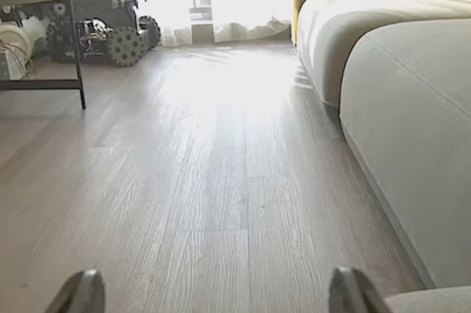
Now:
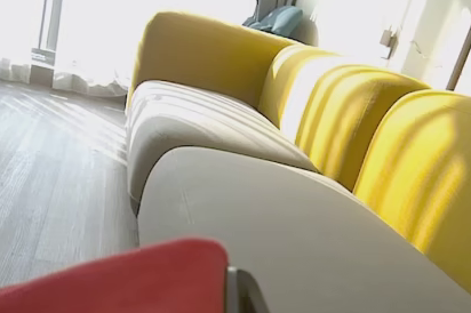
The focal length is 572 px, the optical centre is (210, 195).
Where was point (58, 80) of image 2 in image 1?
[219, 32]
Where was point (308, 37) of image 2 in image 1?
out of view
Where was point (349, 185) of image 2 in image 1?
out of view
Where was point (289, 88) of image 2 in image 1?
out of view
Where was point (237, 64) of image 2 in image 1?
out of view
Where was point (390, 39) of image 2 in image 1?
out of view
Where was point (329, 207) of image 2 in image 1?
out of view
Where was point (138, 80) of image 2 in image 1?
out of view
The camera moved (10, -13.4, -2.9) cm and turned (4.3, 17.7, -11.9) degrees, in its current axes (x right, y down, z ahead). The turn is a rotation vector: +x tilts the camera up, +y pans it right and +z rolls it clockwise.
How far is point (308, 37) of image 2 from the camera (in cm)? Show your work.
In image 1: out of view, so can't triangulate
Depth by eye ≈ 345.0 cm
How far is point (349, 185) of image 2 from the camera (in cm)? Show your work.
In image 1: out of view, so can't triangulate
Depth by eye ≈ 181.4 cm
